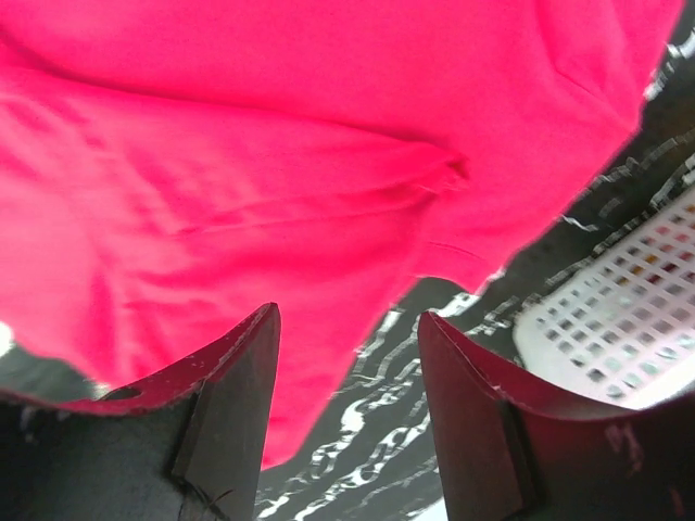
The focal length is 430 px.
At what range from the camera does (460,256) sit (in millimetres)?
226

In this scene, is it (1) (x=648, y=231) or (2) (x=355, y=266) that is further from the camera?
(1) (x=648, y=231)

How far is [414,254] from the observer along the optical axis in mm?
212

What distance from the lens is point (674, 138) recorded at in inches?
10.11

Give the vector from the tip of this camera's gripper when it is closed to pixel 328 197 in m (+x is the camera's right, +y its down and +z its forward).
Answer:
(-0.009, -0.051, 0.050)

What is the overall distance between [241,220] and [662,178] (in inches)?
10.45

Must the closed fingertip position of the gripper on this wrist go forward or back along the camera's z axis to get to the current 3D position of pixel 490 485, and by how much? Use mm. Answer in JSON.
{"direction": "back", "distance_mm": 74}

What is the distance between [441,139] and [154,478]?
7.35 inches

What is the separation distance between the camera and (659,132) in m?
0.251

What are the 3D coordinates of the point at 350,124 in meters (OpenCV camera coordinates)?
(-0.001, -0.063, 0.191)

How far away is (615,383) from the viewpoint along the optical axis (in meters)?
0.213

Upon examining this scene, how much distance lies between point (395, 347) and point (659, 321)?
14.8 cm

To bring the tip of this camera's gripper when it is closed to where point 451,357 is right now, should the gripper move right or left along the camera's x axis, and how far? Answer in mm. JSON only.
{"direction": "right", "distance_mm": 26}

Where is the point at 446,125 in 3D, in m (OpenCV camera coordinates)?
(0.045, -0.067, 0.203)

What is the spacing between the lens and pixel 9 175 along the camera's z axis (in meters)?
0.161

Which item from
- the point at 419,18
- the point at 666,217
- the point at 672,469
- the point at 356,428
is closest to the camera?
the point at 672,469

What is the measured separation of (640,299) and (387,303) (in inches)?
5.80

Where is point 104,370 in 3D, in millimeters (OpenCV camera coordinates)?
(-123, 53, 210)

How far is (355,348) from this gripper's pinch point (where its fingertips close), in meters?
0.075

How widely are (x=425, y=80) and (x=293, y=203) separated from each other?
0.081 meters

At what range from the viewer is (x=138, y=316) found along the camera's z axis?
20.2 centimetres

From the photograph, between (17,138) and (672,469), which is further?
(17,138)

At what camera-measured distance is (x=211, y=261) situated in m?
0.200

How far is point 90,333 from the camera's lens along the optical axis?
0.663 feet

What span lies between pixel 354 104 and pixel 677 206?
0.224 m

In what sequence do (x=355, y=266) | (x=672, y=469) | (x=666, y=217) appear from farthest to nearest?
(x=666, y=217) → (x=355, y=266) → (x=672, y=469)

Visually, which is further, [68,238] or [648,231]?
[648,231]
